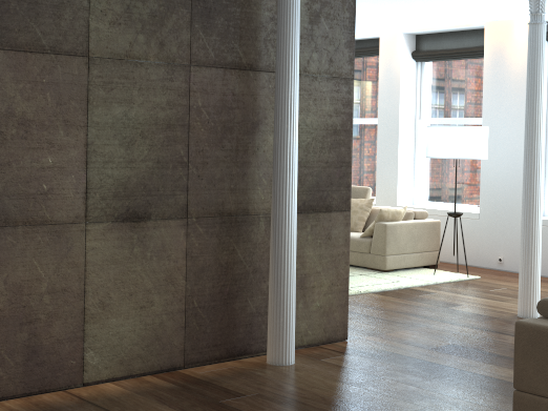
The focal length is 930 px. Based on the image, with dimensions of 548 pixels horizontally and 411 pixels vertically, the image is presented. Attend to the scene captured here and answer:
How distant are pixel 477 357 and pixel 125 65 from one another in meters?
3.24

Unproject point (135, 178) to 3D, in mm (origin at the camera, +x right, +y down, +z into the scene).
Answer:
(-870, -173, 5855)

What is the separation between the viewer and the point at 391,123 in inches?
497

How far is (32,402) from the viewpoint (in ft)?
17.6

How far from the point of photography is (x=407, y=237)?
11045mm

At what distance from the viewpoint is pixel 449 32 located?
12.2 m

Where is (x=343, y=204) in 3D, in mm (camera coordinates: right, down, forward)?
(530, -10, 7085)

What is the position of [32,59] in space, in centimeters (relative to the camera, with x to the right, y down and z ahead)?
(-140, -84, 533)

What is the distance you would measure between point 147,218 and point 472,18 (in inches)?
246

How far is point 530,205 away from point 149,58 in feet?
13.1

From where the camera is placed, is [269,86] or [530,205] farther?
[530,205]

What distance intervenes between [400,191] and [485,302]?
371 centimetres

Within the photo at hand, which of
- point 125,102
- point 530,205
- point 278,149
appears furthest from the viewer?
point 530,205

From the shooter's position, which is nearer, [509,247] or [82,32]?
[82,32]

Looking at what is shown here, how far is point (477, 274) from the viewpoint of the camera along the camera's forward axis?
10974 mm

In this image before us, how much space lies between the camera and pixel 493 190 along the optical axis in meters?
11.4

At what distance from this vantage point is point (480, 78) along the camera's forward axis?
11952mm

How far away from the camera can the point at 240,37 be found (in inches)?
249

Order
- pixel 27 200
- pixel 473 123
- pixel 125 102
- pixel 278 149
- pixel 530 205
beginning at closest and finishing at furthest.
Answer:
pixel 27 200 → pixel 125 102 → pixel 278 149 → pixel 530 205 → pixel 473 123

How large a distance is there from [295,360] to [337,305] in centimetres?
73

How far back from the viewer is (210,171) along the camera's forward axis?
6235mm

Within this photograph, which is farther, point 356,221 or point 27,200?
point 356,221

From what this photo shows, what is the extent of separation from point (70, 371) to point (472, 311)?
4.22 m
